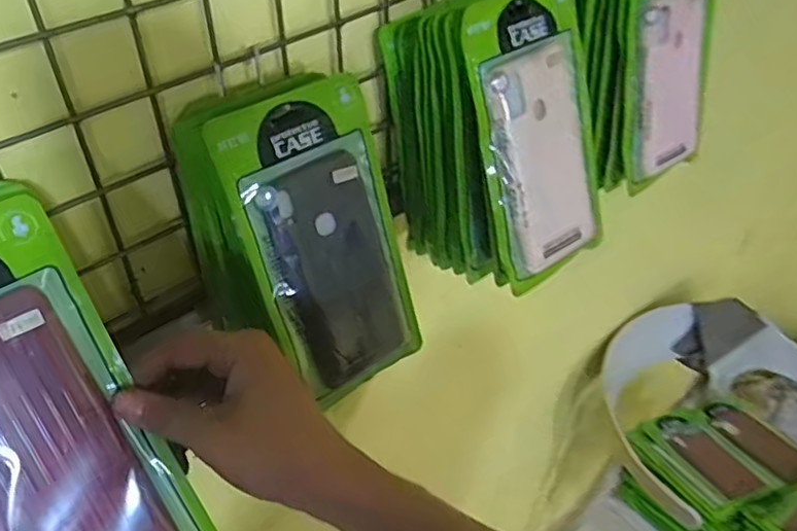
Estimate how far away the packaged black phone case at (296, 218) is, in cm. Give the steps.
Endpoints: (259, 84), (333, 403)
Physical span ≈ 22.3 cm
Span in the image = √((333 − 259)² + (403 − 84)²) = 327 px
Focal length ≈ 630 px
Distance = focal length × physical span ÷ span in the image = 630 × 22.3 ÷ 327 = 43.0 cm
